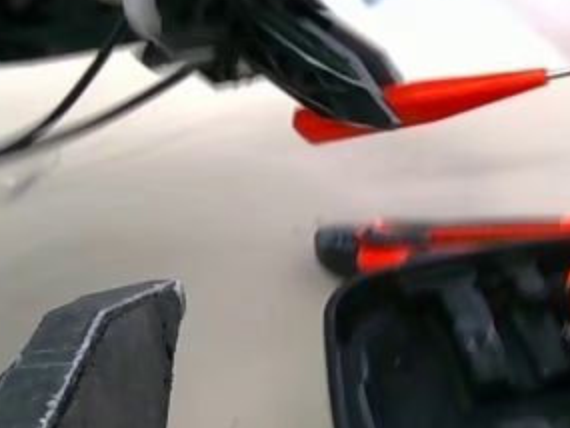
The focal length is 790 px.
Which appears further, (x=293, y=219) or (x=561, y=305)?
(x=293, y=219)

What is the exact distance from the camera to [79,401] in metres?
0.068

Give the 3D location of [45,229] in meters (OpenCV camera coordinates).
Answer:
(-0.119, 0.008, 0.412)

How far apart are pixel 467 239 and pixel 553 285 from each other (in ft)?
0.164

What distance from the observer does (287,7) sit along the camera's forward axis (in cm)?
31.3

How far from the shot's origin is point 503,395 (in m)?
0.271

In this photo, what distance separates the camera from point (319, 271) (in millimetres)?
353

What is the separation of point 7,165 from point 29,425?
1.410 feet

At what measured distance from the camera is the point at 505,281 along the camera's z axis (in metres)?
0.311

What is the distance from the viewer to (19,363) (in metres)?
0.072

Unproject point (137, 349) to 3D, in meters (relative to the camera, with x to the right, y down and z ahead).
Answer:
(-0.016, 0.015, 0.086)

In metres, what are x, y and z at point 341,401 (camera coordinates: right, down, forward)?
(0.020, 0.065, 0.267)

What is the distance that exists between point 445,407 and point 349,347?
0.143 ft

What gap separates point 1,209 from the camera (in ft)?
1.422

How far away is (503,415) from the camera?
0.865 ft

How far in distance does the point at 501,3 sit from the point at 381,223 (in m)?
0.306

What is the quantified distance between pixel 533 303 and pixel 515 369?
0.033 metres

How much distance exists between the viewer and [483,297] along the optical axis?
309mm

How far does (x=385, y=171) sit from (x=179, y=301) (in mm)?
315
